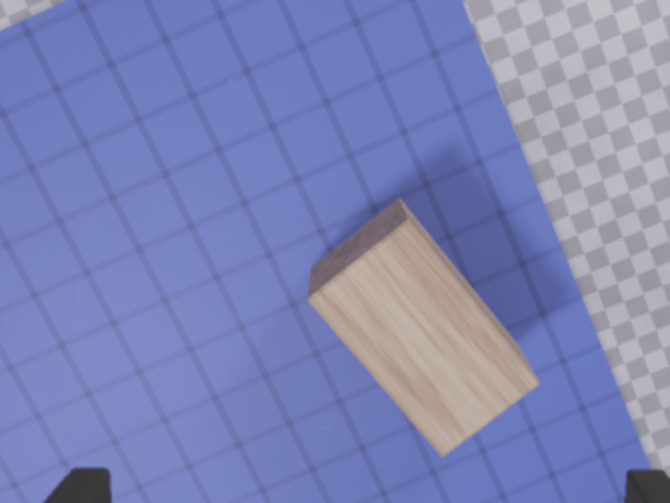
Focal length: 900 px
1. camera to the block at (419, 327) distance pls
1. 56.2in
2. 6.0in
3. 26.7in
4. 12.7in
4
2. How far off is the spot at (623, 287) from the block at (419, 327)?
1. 2.9in
2. 4.1in
2
3. Depth reading at the spot at (498, 208)?
1. 3.0in
2. 6.5in
3. 14.2in
3
4. For this image, determine the depth of the spot at (597, 254).
1. 14.5in
2. 8.1in
3. 25.7in
1
